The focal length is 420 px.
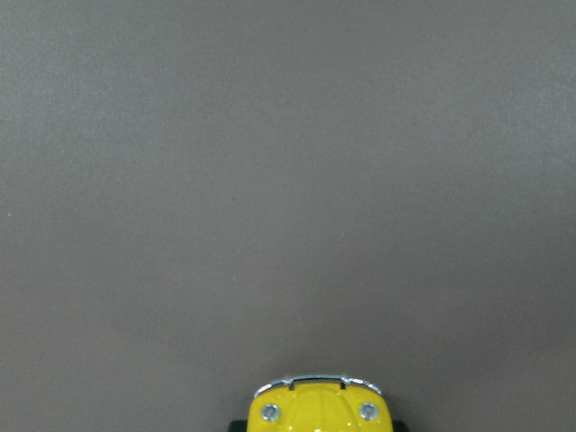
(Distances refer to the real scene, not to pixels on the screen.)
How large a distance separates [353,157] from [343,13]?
0.213ft

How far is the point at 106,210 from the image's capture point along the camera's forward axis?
173 millimetres

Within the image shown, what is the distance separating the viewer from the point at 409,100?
0.178 metres

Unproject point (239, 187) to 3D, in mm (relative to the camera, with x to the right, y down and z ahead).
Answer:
(-20, -13, 174)

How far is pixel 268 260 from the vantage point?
0.170 meters

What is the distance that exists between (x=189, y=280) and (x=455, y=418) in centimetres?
11.8

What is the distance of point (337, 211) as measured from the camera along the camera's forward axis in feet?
0.565

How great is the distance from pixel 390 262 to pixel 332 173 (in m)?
0.043

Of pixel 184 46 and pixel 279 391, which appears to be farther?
pixel 184 46

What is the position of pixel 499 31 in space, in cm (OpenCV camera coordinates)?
(9.2, -8.1, 18.1)

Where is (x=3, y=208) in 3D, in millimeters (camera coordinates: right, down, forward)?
(-119, -4, 173)

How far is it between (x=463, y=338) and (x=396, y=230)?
5.0 centimetres

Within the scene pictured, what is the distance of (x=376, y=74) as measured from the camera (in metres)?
0.179

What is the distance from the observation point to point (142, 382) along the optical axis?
16.4cm

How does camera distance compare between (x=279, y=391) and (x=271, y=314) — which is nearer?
(x=279, y=391)

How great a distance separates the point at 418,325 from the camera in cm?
16.6

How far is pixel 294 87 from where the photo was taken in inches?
7.03

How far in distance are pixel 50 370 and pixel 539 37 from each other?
24.7 centimetres

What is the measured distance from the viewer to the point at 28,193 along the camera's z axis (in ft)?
0.571

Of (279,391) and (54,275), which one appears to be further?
(54,275)

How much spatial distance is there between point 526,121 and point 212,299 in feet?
0.494
